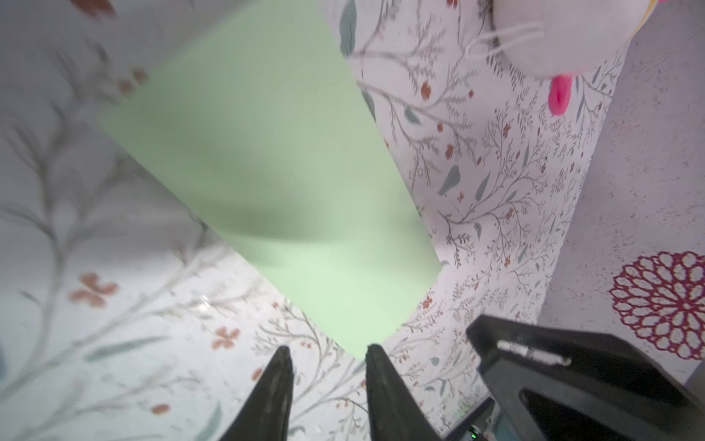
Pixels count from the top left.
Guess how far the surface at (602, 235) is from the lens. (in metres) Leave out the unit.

0.494

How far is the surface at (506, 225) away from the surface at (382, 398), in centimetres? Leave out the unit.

32.7

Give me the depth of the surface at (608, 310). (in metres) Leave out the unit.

0.492

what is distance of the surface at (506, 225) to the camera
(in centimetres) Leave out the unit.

31.6

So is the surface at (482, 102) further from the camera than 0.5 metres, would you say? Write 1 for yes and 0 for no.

0

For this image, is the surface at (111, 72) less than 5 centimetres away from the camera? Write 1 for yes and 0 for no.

0

